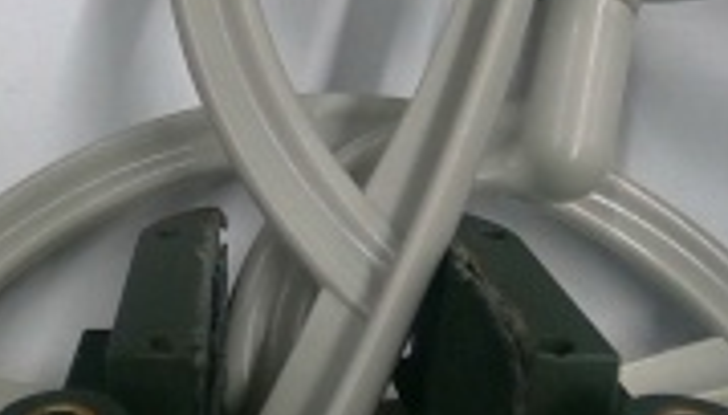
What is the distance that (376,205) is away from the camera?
0.300 ft

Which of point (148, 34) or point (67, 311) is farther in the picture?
point (148, 34)

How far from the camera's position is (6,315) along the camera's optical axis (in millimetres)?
99

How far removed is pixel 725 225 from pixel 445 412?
0.068m

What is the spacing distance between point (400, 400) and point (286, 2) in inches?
2.74

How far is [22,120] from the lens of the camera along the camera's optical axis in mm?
128

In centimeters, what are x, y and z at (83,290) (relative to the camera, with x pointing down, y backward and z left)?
(1.0, -10.2, 3.4)

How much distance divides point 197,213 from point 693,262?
0.059m

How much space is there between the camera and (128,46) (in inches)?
5.29

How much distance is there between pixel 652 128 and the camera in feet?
0.466

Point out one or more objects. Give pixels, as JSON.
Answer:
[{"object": "hanger hook", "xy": [400, 246]}]

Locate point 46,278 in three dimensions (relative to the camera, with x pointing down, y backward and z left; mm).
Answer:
(9, -102, 38)

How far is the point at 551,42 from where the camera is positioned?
100mm

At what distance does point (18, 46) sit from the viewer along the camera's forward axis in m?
0.132

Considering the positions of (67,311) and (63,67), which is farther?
(63,67)

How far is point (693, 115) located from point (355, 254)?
77 mm

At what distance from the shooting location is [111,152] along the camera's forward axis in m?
0.103
